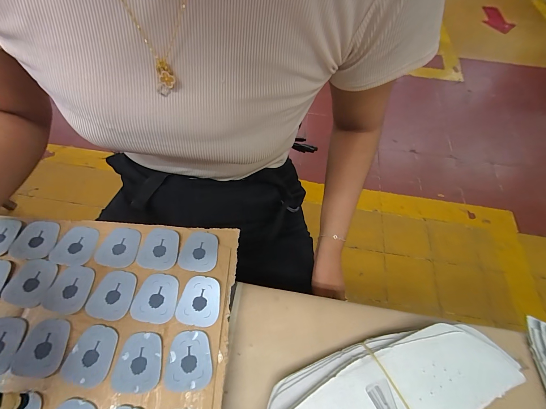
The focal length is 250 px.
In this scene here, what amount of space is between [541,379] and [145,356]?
1.069ft

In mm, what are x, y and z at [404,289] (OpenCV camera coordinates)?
(522, 340, 1003)

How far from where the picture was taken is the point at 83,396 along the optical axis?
0.178m

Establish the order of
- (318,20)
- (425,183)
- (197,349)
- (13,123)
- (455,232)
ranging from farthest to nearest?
(425,183) → (455,232) → (13,123) → (197,349) → (318,20)

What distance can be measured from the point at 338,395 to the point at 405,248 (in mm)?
1029

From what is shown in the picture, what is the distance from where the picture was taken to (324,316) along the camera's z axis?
23.8 cm

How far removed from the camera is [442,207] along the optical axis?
115.9 centimetres

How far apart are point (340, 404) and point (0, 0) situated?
34.6 cm

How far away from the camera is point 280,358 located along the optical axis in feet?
0.724

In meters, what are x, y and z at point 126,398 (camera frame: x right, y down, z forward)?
(-0.105, 0.139, 0.180)

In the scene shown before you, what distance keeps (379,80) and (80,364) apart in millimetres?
354

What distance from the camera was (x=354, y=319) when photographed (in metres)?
0.235

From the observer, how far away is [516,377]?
0.189 meters

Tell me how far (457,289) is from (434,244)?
7.60 inches

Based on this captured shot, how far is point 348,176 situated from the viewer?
0.371m

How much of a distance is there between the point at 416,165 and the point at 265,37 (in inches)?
54.99

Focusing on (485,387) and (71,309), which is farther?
(71,309)

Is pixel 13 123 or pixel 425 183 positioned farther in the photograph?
pixel 425 183

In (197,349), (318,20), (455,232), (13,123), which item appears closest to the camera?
(318,20)

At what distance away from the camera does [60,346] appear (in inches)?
7.65

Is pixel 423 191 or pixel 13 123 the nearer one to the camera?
pixel 13 123

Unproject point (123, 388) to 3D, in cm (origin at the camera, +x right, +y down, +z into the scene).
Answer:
(-10.7, 13.2, 18.1)

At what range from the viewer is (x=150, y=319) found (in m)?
0.204
